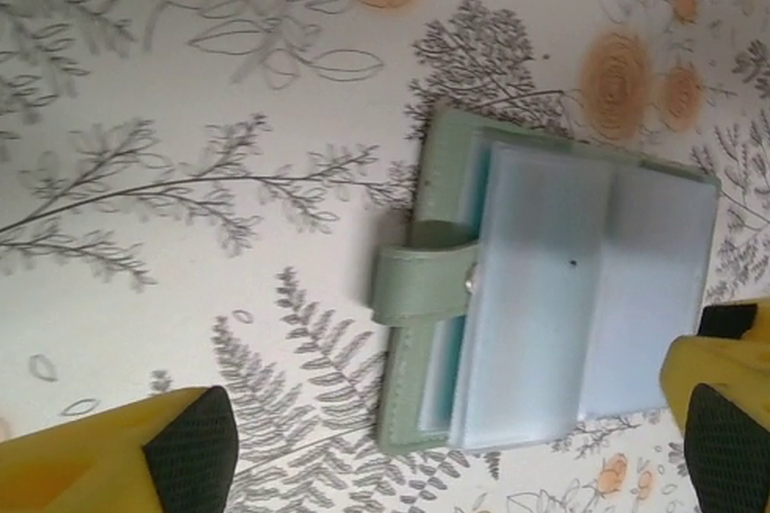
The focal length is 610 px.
How far off are the gripper fingertips from the card holder located at (537, 294)? Tell me briefly.
It measures 11.3 cm.
In a straight line, how far is the strap located at (420, 283) from the fingertips? Tell me briefly.
8.3 cm in a straight line.
